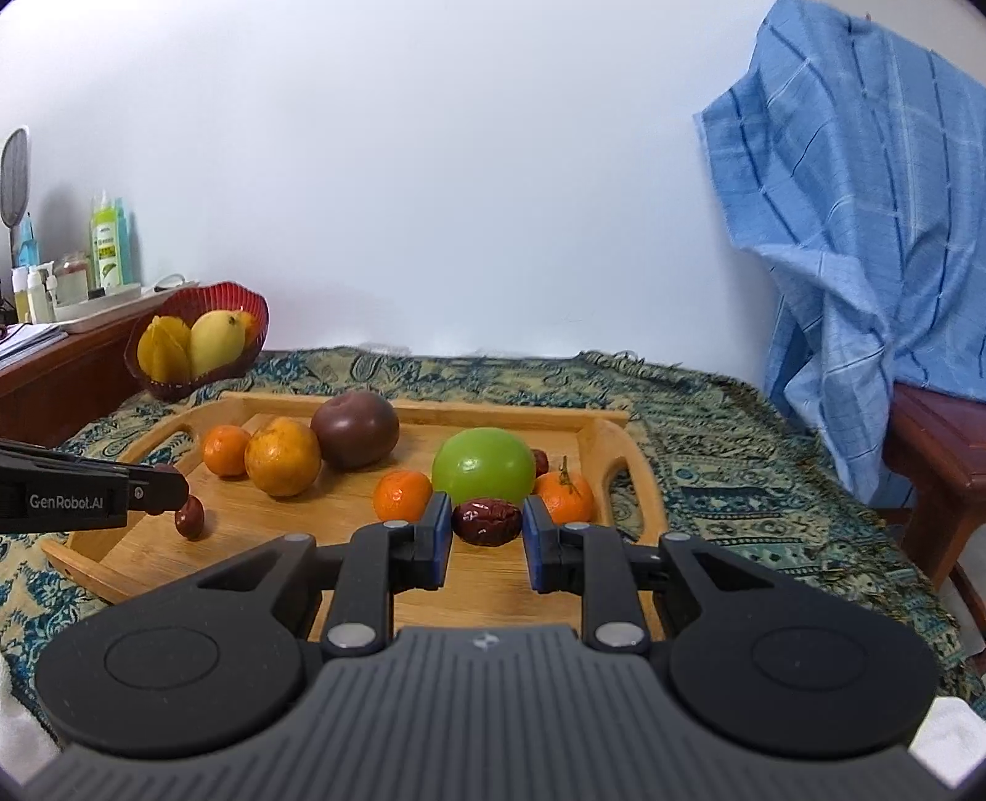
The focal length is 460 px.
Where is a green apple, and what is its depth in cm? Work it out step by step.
Pixel: (480, 463)
Endpoints: (432, 466), (535, 467)
Span in the image = sqrt((535 - 432)**2 + (467 - 466)**2) = 103 px
Physical span ~ 5.7 cm
Distance = focal length * physical span / span in the image = 460 * 5.7 / 103 = 25.5 cm
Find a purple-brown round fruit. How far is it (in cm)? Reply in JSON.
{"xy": [357, 426], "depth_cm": 30.6}
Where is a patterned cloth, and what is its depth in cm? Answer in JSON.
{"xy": [747, 485], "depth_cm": 31.5}
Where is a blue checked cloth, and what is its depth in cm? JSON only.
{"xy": [847, 162], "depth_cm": 38.6}
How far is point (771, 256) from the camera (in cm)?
46.4
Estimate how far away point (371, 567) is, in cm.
7.8
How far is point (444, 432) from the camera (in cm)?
36.9
